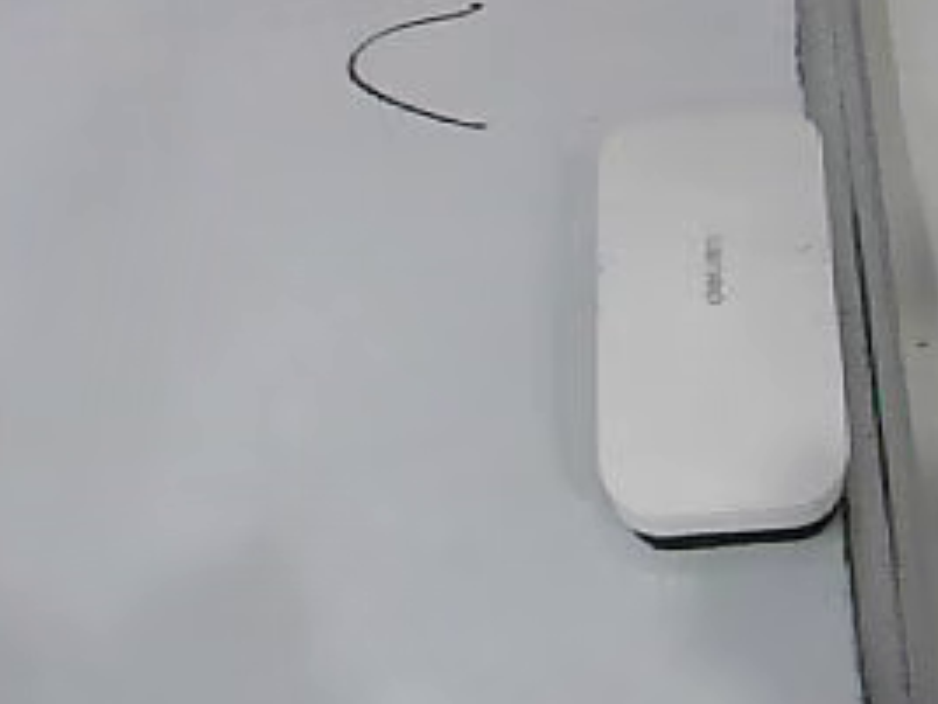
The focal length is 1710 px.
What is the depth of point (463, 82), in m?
0.53
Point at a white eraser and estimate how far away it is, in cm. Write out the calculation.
Position in the image: (719, 302)
Edges: (597, 337), (834, 315)
Span in the image = sqrt((834 - 597)**2 + (337 - 315)**2) = 238 px
Physical span ~ 6.0 cm
Distance = focal length * physical span / span in the image = 1710 * 6.0 / 238 = 43.1 cm
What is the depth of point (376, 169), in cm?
51.3
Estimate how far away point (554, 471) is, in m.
0.45
